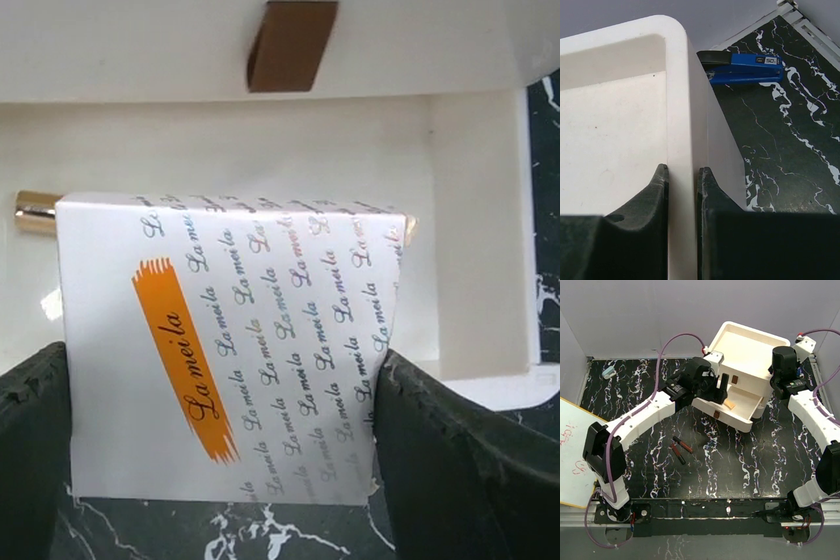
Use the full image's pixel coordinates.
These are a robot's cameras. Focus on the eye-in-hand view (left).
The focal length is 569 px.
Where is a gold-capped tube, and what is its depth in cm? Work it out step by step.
Position in the image: (34, 210)
Opposite edges: (33, 234), (39, 192)
Span in pixels = √((39 - 33)² + (234 - 192)²) = 42 px
Physical span ≈ 1.8 cm
Depth = focal length × physical span / span in pixels = 569 × 1.8 / 42 = 24.4 cm
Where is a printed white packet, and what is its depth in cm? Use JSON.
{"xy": [239, 283], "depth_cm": 12.5}
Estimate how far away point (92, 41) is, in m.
0.16
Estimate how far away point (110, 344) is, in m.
0.13
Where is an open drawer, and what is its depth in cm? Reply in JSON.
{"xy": [479, 231], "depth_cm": 26.4}
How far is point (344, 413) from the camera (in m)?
0.14
